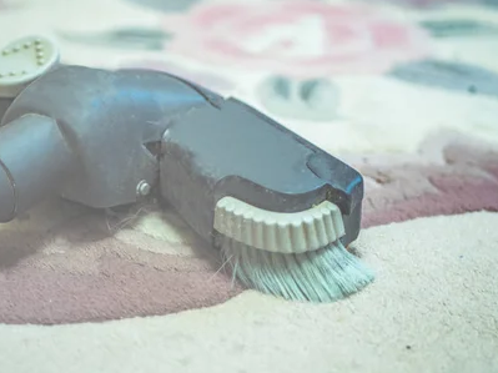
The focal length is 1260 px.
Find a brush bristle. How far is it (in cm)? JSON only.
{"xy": [297, 271], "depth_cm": 62.1}
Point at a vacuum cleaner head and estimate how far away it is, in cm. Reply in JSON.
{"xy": [120, 165], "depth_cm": 65.1}
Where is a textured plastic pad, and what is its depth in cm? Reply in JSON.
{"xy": [16, 66], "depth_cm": 70.0}
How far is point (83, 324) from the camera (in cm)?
60.1
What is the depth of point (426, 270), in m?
0.645
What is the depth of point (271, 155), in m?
0.640
